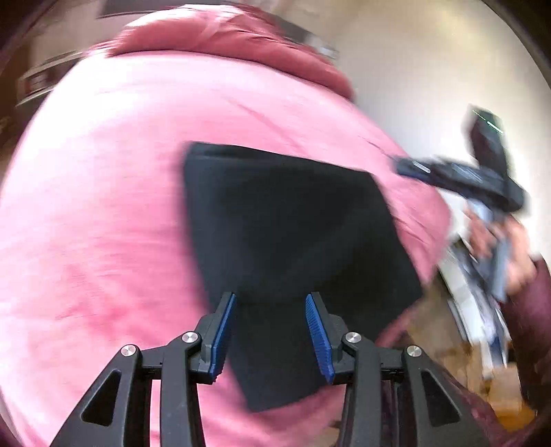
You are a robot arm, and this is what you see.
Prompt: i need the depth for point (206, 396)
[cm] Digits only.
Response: 13.2

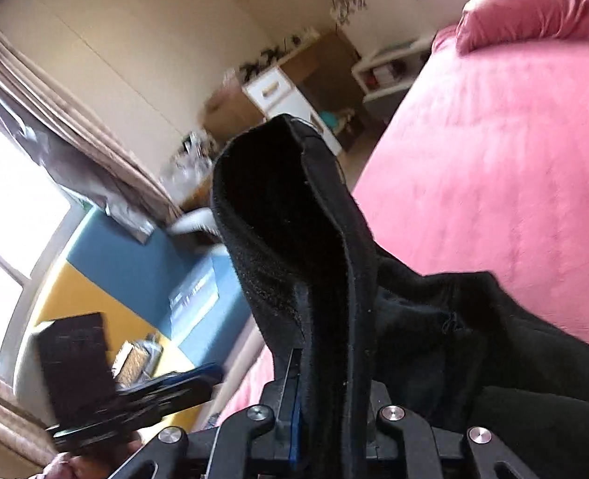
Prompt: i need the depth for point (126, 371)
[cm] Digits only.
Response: 81.8

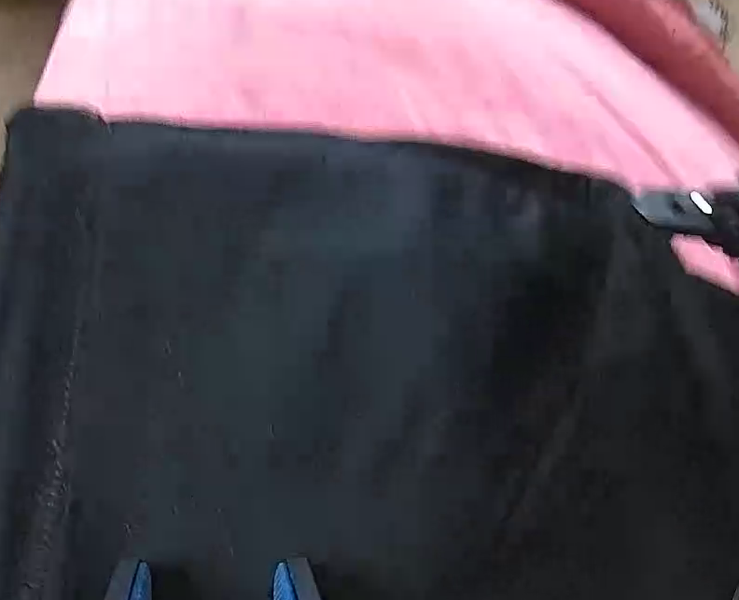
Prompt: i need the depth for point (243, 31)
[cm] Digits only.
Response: 30.2

